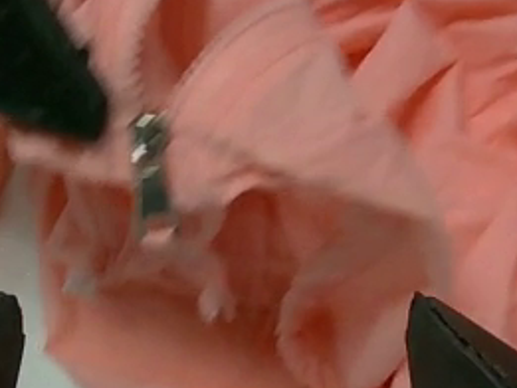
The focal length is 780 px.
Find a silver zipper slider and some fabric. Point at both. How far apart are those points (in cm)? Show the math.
Silver zipper slider: at (155, 212), depth: about 19.5 cm
Fabric: at (450, 28), depth: about 32.8 cm
Difference across the image: about 13.5 cm
Depth difference = 32.8 - 19.5 = 13.3 cm
Distance = sqrt(difference across the image^2 + depth difference^2) = sqrt(13.5^2 + 13.3^2) = 19.0 cm
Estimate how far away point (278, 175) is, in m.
0.184
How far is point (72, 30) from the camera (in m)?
0.193
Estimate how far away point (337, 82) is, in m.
0.191
